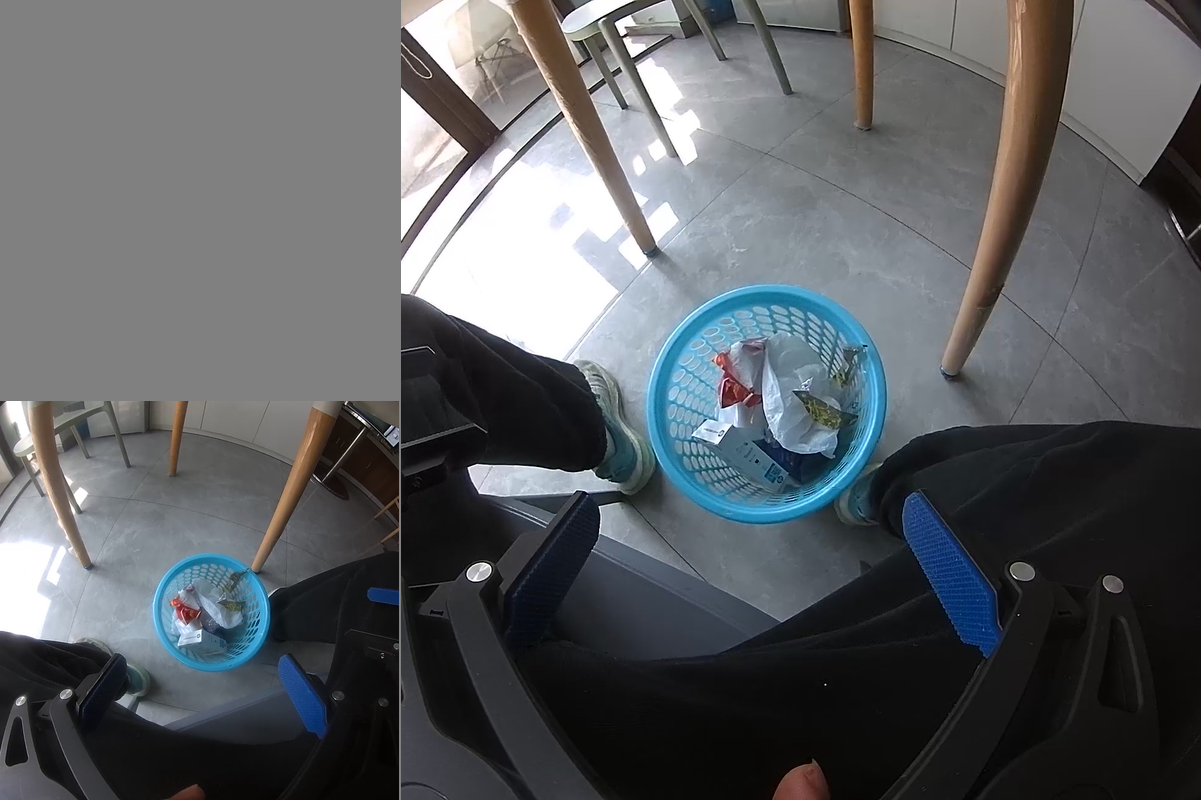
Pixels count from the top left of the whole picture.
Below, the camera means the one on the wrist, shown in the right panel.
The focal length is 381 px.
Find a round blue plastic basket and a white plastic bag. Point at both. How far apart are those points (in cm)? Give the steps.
Round blue plastic basket: at (667, 376), depth ≈ 45.6 cm
White plastic bag: at (790, 394), depth ≈ 46.5 cm
Gap in the image plane ≈ 15.2 cm
Depth gap = 46.5 - 45.6 = 0.9 cm
Straight-line distance = √(gap in the image plane² + depth gap²) = √(15.2² + 0.9²) = 15.2 cm
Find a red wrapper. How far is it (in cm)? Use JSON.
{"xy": [732, 388], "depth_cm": 49.9}
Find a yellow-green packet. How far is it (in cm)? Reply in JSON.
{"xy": [824, 413], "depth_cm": 46.4}
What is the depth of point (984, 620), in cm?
6.0
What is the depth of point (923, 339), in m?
0.638
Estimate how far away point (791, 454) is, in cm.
53.1
